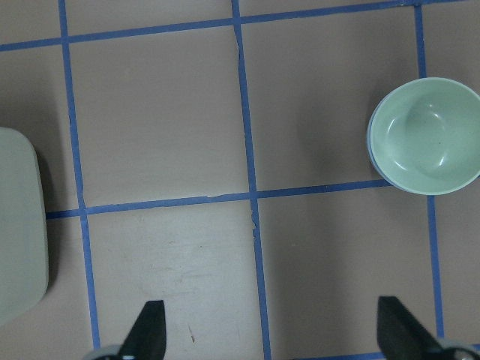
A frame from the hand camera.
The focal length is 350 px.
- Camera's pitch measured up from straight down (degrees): 6
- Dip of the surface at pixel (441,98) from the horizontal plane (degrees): 64
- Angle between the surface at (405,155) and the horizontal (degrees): 3
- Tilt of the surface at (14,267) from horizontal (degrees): 83
